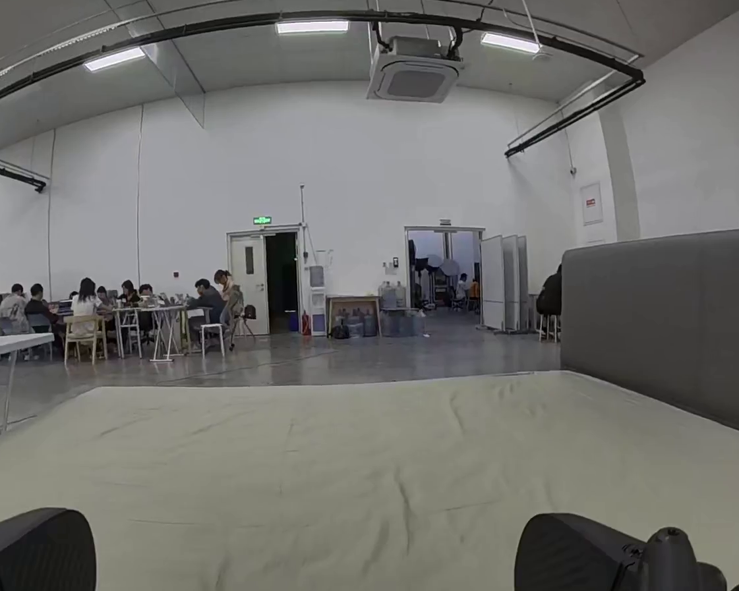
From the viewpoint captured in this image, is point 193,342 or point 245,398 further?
point 193,342

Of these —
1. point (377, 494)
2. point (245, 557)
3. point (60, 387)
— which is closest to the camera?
point (245, 557)

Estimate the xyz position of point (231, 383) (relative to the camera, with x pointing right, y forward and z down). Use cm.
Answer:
(-143.7, 366.4, 91.4)

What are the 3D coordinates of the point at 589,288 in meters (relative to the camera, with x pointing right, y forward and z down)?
(0.867, 1.330, -0.047)

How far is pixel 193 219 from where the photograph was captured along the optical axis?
7052 millimetres

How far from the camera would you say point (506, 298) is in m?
6.938

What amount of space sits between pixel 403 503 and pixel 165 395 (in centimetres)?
98.5

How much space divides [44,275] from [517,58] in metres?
11.342

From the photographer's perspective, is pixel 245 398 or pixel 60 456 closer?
pixel 60 456

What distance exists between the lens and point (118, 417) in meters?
0.892

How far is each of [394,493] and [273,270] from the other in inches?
295.93

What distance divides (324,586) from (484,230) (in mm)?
8222

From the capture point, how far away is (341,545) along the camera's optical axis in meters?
0.431

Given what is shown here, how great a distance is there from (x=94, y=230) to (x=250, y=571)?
28.805ft

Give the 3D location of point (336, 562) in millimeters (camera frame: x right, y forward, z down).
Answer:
(-31, 393, 338)

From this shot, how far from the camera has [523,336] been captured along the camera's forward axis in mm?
6535

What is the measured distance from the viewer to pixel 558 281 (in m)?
5.605

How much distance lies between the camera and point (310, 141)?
7.406 meters

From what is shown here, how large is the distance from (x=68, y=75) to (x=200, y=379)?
21.542ft

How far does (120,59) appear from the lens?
4.771m

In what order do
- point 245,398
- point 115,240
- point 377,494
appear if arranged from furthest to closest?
point 115,240
point 245,398
point 377,494

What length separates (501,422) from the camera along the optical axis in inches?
35.74

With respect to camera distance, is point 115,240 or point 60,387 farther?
point 115,240
